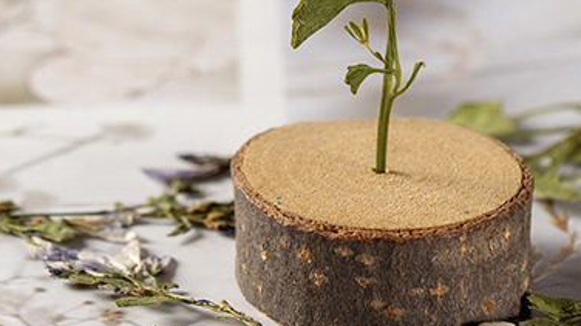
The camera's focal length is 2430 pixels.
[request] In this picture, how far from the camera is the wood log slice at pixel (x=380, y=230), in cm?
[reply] Roughly 35 cm
